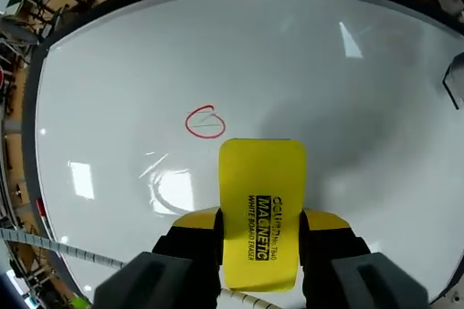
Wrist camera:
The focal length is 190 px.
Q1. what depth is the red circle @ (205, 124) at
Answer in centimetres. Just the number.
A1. 17.0

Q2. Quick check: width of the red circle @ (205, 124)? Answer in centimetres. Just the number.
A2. 3.1

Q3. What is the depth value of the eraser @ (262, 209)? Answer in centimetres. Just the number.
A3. 9.2

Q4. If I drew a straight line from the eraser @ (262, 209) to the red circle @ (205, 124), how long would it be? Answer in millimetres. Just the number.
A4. 103

